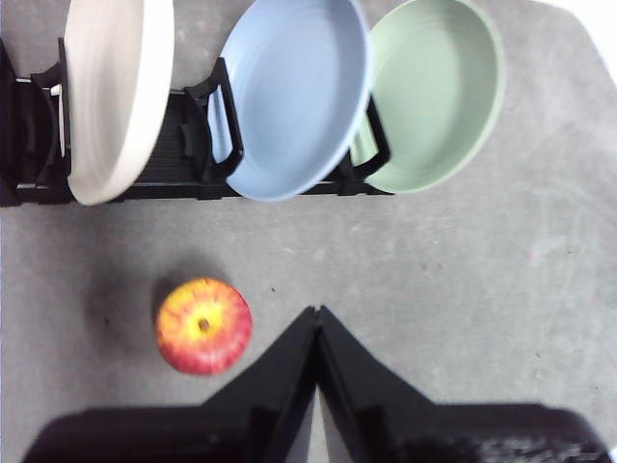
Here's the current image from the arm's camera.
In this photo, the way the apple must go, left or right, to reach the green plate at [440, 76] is right.
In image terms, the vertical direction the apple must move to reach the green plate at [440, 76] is up.
